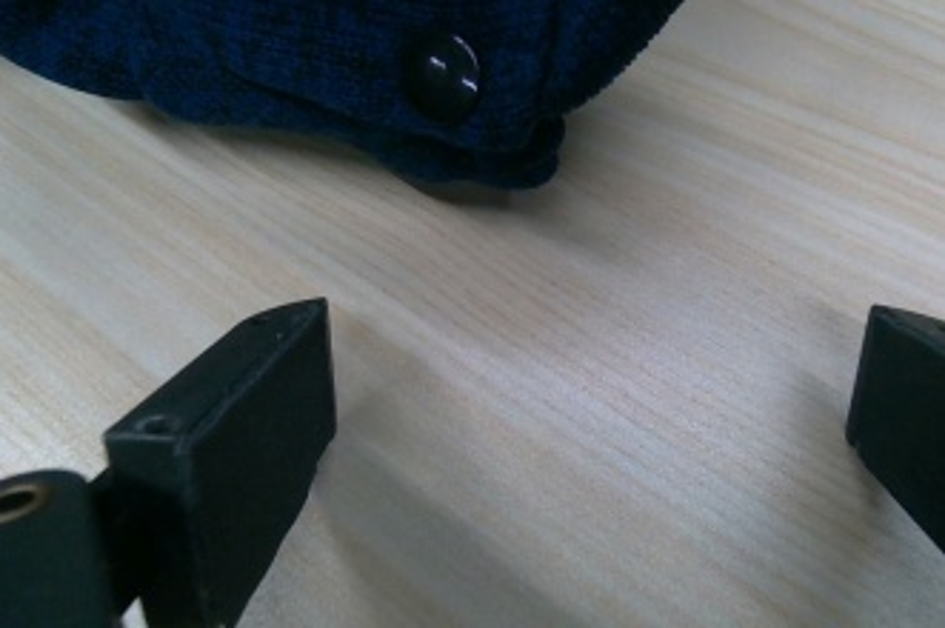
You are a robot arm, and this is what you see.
For a two-finger grasp, how wide is the small dark button @ (441, 78) (cm)? Tell me briefly.
Answer:
Looks like 1.3 centimeters.
How far does the camera sit from the garment @ (246, 35) (cm)? Answer in a sentence.
Answer:
That's 10.6 centimeters.
How far is the small dark button @ (441, 78) from where the picture was taken (cm)? Tell me briefly.
Answer:
Around 9.9 centimeters.
